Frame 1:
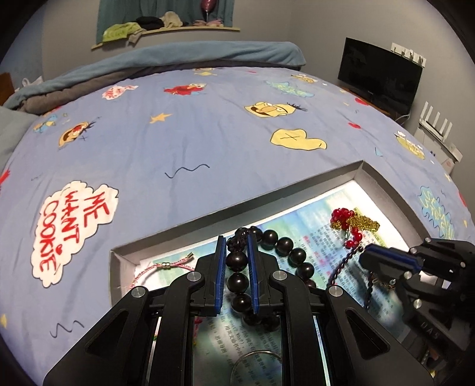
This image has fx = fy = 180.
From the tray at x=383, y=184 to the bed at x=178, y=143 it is 29.5 centimetres.
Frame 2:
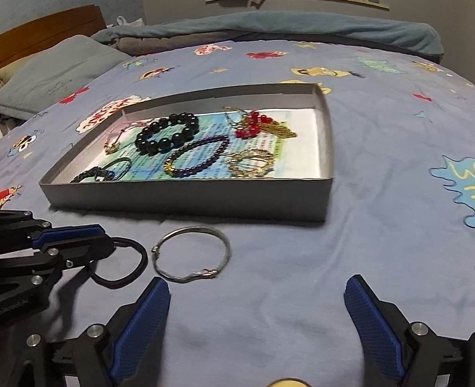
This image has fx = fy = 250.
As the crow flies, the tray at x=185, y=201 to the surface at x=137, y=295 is 7.0 centimetres.
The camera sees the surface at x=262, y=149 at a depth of 23.1 centimetres.
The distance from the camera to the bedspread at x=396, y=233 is 13.2 centimetres.
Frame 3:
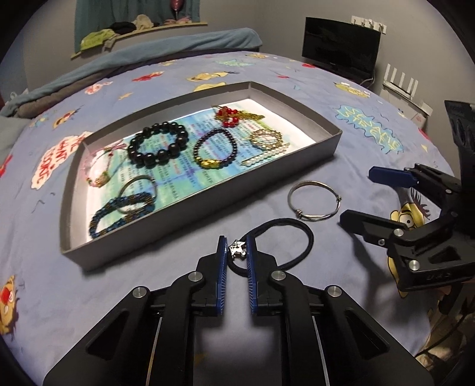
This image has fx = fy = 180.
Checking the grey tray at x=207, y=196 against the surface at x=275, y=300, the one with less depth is the surface at x=275, y=300.
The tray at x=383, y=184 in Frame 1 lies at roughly 17.5 centimetres from the camera.
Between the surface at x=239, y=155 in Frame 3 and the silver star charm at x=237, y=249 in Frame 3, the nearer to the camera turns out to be the silver star charm at x=237, y=249 in Frame 3.
